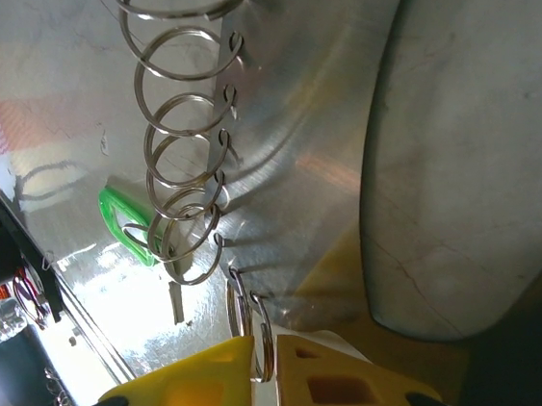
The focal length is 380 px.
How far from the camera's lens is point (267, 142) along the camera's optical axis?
0.262 ft

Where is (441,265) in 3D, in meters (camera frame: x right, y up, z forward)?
(0.027, -0.010, 0.061)

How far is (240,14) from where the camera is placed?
7.3cm

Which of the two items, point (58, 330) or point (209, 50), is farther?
point (58, 330)

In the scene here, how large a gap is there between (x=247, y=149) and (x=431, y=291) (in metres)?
0.05

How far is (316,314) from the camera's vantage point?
8.7 centimetres

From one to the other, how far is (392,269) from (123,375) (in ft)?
0.85

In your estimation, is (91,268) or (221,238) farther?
(91,268)

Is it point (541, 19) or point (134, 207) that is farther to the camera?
point (134, 207)

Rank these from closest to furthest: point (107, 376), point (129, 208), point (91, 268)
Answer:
point (129, 208), point (91, 268), point (107, 376)

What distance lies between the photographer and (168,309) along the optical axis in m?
0.15

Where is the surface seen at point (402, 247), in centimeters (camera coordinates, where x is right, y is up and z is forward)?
(2.3, -0.8, 6.5)

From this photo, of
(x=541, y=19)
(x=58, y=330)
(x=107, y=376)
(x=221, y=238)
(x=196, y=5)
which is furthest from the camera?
(x=58, y=330)

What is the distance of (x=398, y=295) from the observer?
0.07 metres

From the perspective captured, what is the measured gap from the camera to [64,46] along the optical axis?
13.7cm

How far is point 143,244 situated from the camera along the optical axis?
0.14 m

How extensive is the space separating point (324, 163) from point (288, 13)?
0.087 ft

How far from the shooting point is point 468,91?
5.0 cm

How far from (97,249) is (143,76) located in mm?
124

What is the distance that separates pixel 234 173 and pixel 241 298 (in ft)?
0.12

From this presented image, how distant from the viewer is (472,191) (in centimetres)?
5.4

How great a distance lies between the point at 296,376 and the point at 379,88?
52 millimetres

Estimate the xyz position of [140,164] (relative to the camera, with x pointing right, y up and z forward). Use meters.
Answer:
(-0.044, 0.013, 0.126)
